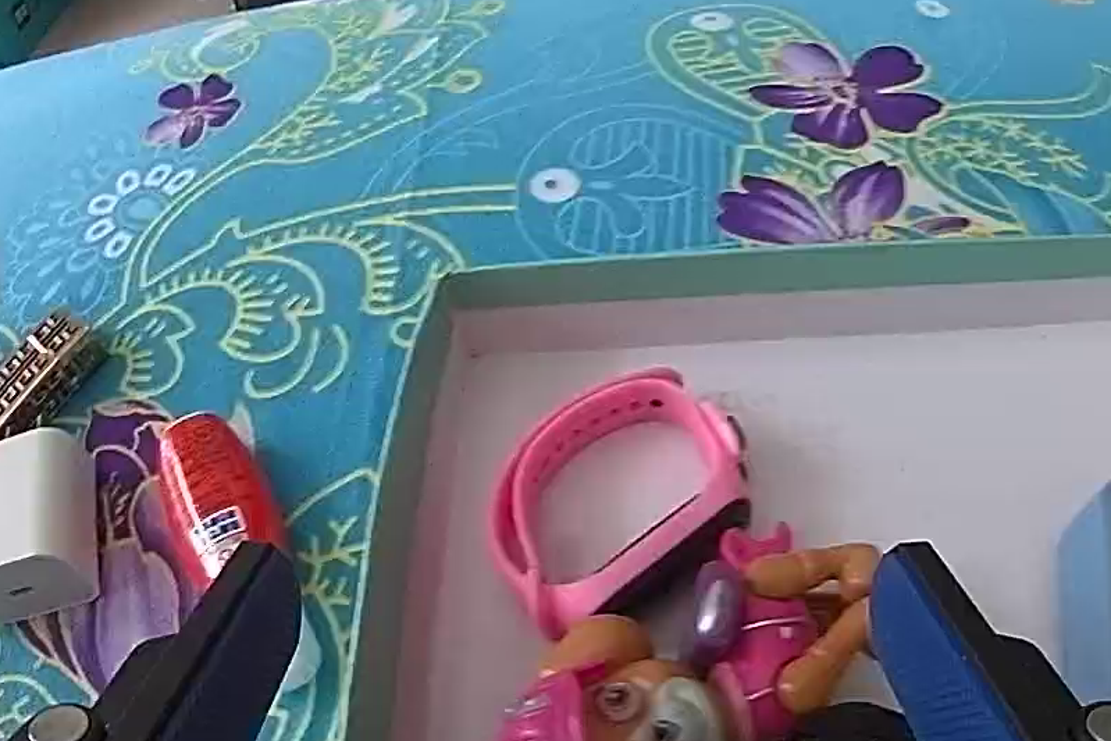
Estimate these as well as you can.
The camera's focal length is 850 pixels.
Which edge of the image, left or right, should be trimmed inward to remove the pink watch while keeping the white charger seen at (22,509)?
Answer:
right
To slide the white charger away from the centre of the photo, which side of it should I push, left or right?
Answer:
right
